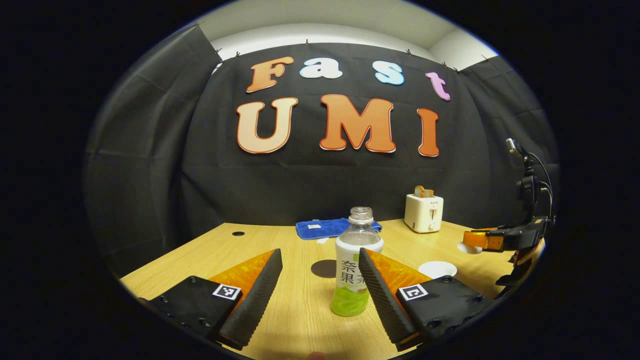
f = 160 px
From the viewpoint of this photo, the surface at (192,235) is 26.0in away.
The surface at (218,101) sits 25.3in from the camera.
The distance from the camera to the surface at (401,193) is 27.7in.
